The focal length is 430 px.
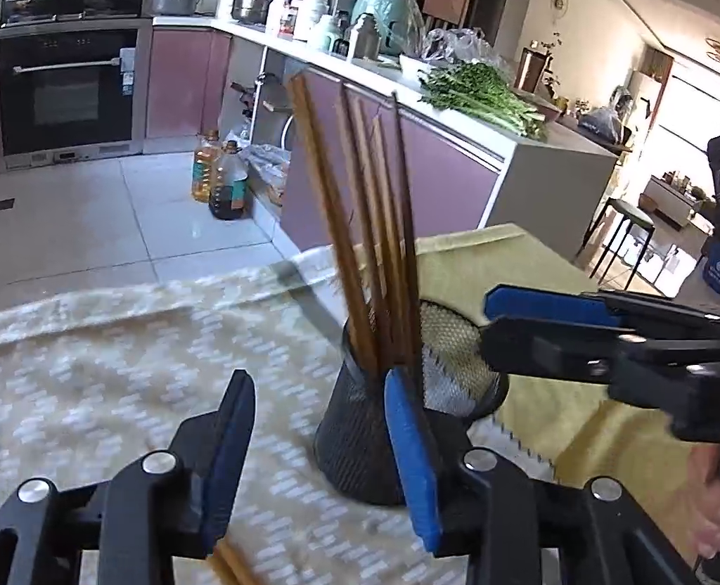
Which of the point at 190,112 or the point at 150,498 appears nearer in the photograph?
the point at 150,498

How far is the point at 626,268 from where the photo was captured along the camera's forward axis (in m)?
3.267

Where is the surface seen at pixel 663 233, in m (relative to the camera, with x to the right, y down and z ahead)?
(3.194, -0.555, 3.685)

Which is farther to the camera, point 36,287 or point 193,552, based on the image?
point 36,287

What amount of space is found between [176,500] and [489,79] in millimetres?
1035

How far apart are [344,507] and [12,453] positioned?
205 millimetres

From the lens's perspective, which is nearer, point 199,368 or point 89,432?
point 89,432

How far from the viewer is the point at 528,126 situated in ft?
2.774

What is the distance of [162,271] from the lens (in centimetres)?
147.2

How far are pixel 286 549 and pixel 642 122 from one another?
7.431 meters

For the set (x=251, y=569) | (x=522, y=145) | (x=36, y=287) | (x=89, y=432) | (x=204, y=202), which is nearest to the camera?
(x=251, y=569)

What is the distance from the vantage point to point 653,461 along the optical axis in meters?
0.308

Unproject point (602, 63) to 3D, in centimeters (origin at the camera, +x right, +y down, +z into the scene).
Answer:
(349.4, -311.0, 475.9)

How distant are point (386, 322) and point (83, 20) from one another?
230.0cm

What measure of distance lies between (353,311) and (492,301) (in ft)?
0.209

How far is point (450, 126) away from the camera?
874mm

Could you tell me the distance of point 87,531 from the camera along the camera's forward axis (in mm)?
59

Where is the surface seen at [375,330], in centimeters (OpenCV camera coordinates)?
(0.8, 1.9, 22.2)

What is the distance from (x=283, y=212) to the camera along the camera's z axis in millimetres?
1645

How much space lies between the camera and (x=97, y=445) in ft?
0.700

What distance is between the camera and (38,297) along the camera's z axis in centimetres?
118.4

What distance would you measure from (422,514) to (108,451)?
0.725ft

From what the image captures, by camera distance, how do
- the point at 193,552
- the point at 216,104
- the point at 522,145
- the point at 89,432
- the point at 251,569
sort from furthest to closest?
the point at 216,104 → the point at 522,145 → the point at 89,432 → the point at 251,569 → the point at 193,552
